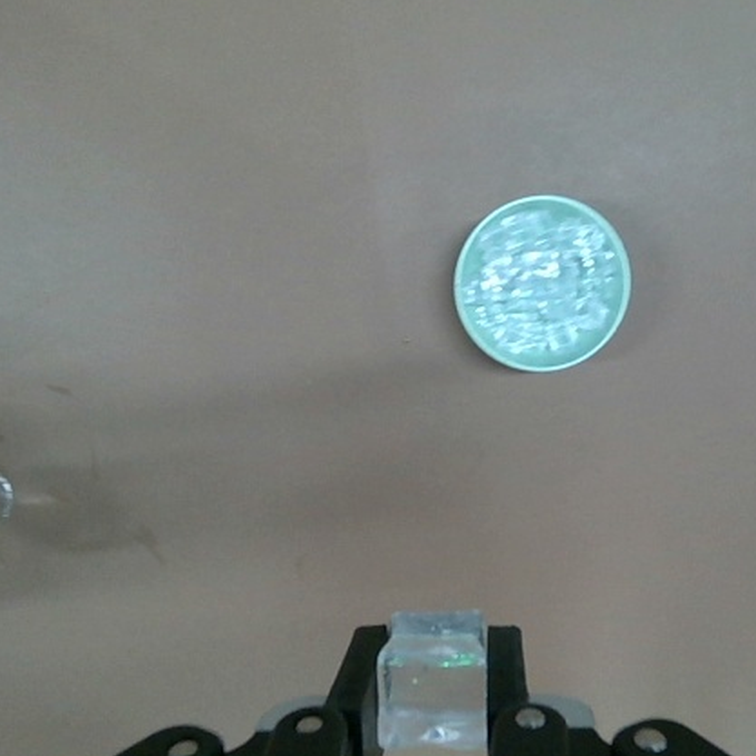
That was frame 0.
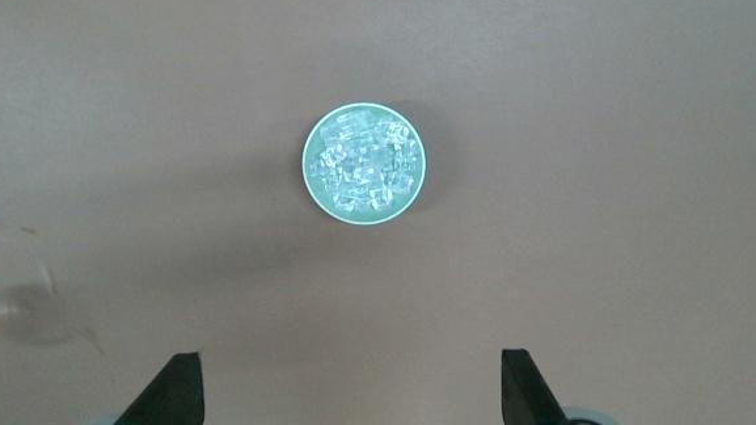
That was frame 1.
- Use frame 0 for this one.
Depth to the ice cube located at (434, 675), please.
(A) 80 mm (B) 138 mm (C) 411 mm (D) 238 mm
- (B) 138 mm
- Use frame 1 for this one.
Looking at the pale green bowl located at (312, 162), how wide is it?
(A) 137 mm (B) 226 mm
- (A) 137 mm
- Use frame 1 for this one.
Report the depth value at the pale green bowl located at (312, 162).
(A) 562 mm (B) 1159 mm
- (A) 562 mm
